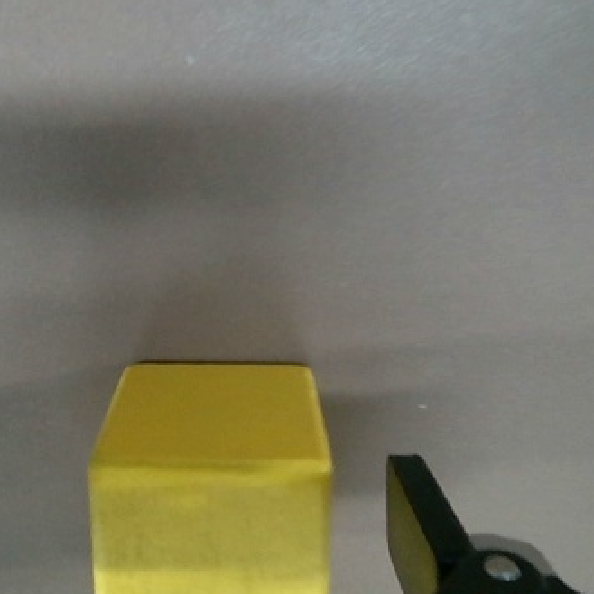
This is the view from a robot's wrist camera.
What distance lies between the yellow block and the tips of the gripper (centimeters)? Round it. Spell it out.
Three centimetres
